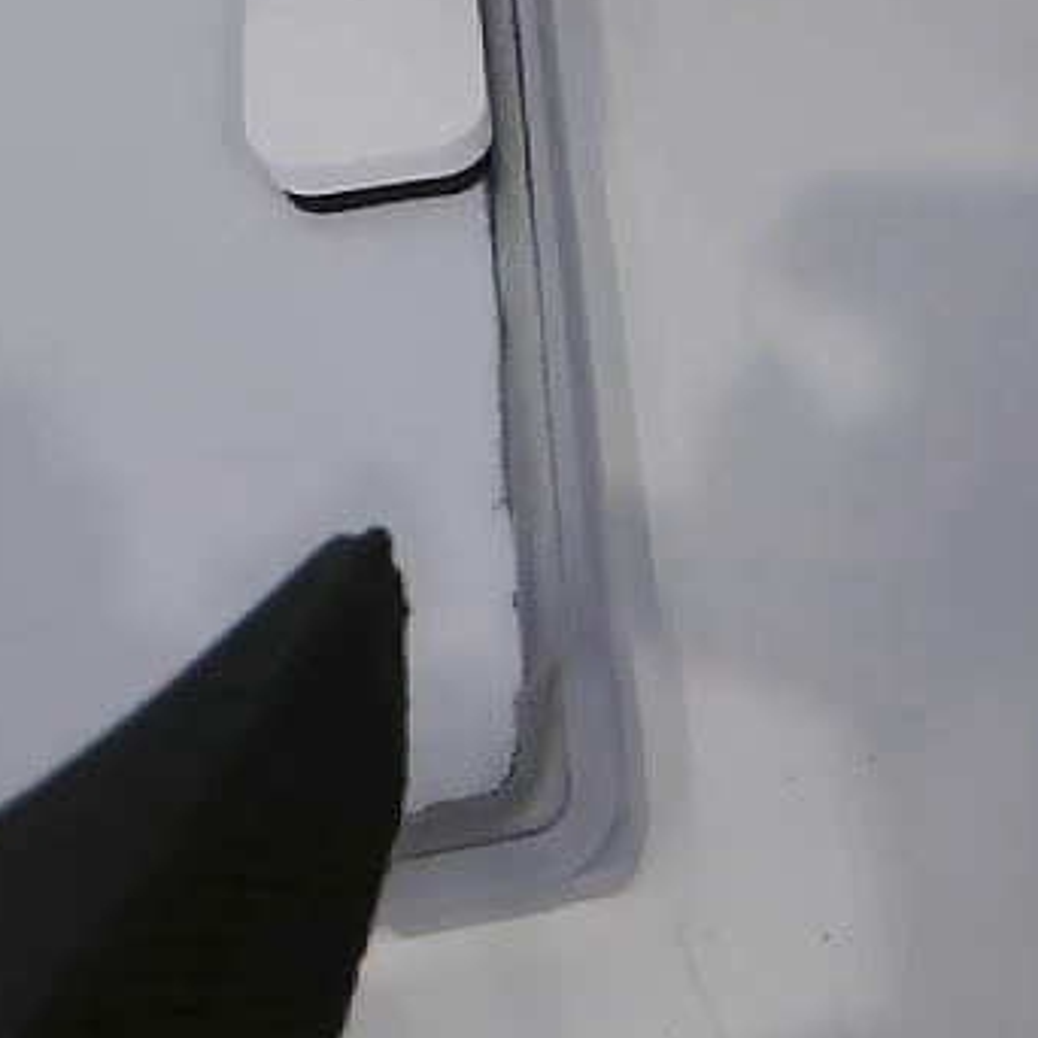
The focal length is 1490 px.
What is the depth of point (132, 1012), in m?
0.069
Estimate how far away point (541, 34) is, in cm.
42.9
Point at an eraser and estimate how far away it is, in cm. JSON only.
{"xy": [362, 16], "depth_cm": 39.1}
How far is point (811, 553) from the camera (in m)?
0.330
